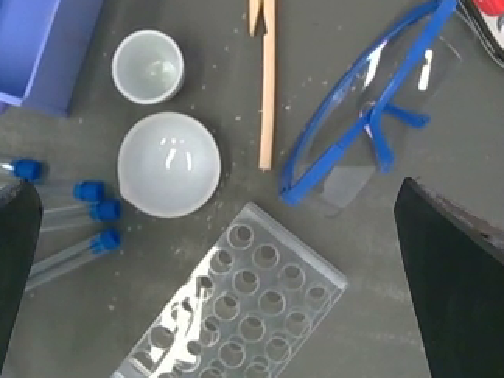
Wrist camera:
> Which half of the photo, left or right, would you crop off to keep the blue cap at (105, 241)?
Right
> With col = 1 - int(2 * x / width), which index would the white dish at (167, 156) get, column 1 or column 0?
Column 1
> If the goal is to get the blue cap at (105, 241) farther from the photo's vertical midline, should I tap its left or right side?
Right
